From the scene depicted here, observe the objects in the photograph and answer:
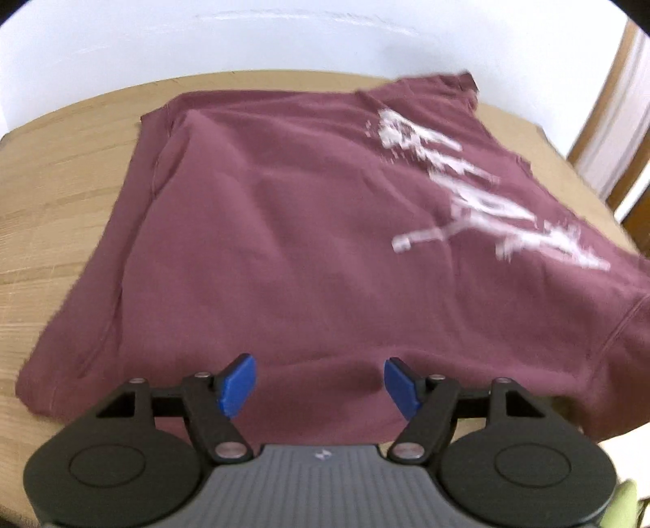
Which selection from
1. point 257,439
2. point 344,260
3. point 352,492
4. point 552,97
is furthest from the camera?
point 552,97

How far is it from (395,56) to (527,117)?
1.689 ft

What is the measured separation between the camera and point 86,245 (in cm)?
25.1

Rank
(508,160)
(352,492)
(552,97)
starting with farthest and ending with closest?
(552,97) → (508,160) → (352,492)

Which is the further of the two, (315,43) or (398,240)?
(315,43)

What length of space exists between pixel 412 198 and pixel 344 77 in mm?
464

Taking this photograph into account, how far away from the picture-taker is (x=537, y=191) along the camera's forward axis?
40.6 centimetres

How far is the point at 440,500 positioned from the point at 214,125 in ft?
1.497

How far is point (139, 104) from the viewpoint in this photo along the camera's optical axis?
1.455ft

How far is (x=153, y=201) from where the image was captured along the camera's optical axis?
27.5 centimetres

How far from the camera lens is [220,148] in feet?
1.077

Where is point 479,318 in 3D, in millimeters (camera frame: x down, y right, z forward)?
(27, 141, 250)

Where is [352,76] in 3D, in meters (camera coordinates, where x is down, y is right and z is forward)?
(-0.493, 0.070, 0.591)

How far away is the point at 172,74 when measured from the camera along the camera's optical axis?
1.728 ft

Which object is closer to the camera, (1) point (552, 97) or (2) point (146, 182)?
(2) point (146, 182)

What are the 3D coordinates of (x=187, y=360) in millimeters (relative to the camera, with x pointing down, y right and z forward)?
(48, -89, 187)

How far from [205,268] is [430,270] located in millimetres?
194

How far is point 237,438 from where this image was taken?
0.215 feet

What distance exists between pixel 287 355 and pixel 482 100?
907 mm

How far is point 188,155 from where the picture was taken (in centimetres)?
29.9

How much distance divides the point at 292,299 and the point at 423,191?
8.47 inches

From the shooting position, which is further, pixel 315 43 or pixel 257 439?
pixel 315 43

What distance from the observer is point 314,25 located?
19.70 inches
